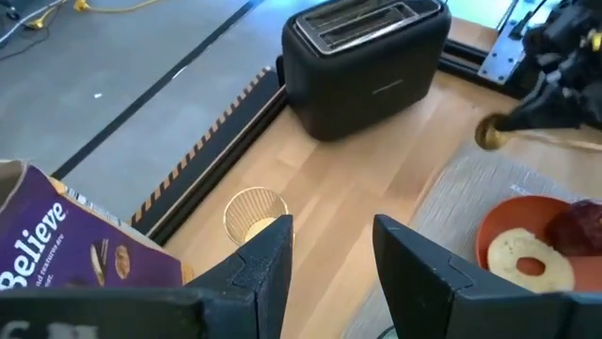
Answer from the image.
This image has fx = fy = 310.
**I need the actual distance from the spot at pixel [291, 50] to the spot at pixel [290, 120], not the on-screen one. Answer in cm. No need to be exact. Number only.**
16

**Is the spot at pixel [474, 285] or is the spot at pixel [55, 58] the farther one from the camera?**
spot at pixel [55, 58]

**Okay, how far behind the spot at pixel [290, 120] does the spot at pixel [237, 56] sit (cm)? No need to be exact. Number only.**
142

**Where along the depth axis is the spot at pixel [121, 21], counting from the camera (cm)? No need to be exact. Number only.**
227

